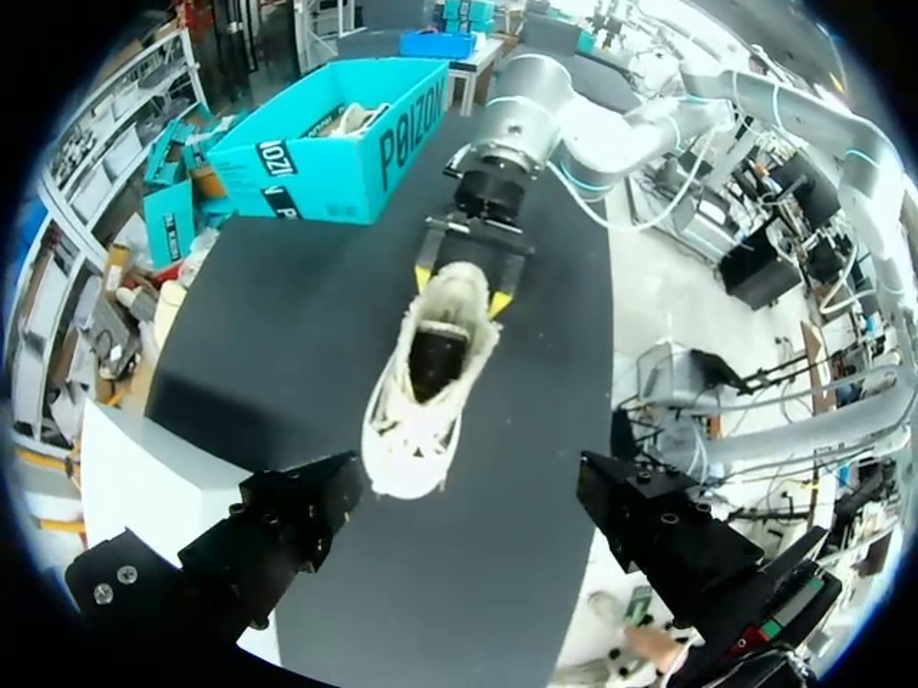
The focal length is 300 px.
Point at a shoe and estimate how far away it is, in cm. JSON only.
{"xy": [448, 337], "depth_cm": 28.6}
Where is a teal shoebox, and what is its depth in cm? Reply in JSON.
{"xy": [278, 171], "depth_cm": 29.5}
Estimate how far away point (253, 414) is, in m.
0.295
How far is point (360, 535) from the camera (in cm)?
27.4
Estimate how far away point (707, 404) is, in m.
0.893
